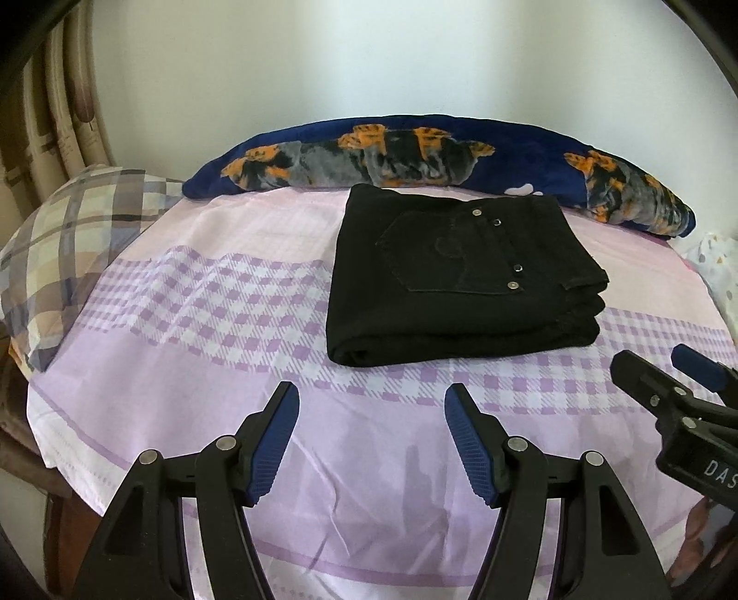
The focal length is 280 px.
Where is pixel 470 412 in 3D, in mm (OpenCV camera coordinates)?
(35, 36, 91)

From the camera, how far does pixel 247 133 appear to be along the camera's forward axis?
0.503m

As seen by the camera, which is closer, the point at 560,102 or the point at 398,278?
the point at 398,278

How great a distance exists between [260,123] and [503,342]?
61.8cm

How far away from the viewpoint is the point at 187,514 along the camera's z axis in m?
0.132

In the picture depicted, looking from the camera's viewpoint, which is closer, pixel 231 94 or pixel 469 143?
pixel 469 143

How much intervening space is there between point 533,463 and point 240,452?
85 millimetres

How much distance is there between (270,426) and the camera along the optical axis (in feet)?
0.276

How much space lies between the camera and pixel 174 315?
9.81 inches

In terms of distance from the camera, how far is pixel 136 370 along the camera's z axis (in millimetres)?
201

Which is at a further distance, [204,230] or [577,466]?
[204,230]

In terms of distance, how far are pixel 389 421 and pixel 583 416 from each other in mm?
164

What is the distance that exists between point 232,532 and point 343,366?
175 mm

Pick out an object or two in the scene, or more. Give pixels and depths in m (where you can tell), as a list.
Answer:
- plaid pillow (68, 239)
- white wall (369, 59)
- long navy blanket (414, 152): 0.371 m

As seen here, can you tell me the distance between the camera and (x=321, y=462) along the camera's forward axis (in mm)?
166

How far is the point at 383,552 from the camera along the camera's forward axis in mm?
126

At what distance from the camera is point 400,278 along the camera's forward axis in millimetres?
248

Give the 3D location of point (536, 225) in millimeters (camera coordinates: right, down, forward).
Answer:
(177, -91, 255)
